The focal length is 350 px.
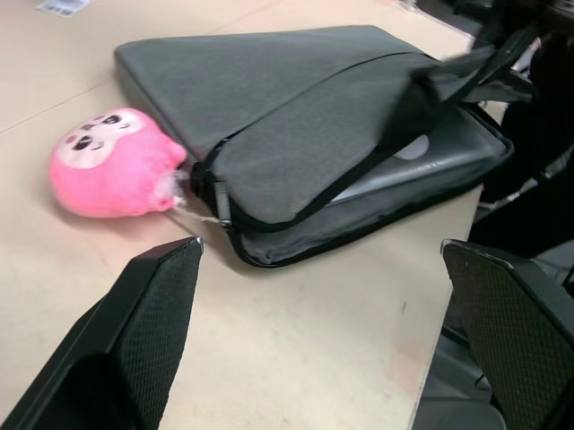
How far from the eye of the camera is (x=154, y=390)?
69mm

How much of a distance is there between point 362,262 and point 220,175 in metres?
0.13

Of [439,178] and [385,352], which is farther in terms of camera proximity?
[439,178]

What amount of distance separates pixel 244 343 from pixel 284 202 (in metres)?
0.10

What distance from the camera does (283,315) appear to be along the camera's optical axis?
239 millimetres

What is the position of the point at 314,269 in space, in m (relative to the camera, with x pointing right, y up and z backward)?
(0.020, -0.041, -0.263)

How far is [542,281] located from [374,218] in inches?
8.94

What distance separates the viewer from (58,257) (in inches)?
9.31

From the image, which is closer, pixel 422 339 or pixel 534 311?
pixel 534 311

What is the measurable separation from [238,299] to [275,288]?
0.091ft

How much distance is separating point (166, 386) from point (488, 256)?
0.08m

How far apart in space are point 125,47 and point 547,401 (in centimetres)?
40.9

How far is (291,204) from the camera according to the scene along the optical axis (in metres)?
0.25

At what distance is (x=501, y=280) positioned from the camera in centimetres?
7.5

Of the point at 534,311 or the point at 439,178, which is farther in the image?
the point at 439,178

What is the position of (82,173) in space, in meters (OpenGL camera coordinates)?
(-0.136, 0.027, -0.231)

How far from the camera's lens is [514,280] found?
0.07m

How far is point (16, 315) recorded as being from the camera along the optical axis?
0.21m

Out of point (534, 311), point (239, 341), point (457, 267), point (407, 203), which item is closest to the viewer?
point (534, 311)

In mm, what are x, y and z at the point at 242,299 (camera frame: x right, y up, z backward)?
(-31, -58, -241)

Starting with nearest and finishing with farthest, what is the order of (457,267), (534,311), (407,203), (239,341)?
(534,311) → (457,267) → (239,341) → (407,203)

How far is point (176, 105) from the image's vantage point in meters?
0.30

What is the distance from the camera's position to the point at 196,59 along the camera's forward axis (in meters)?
0.35
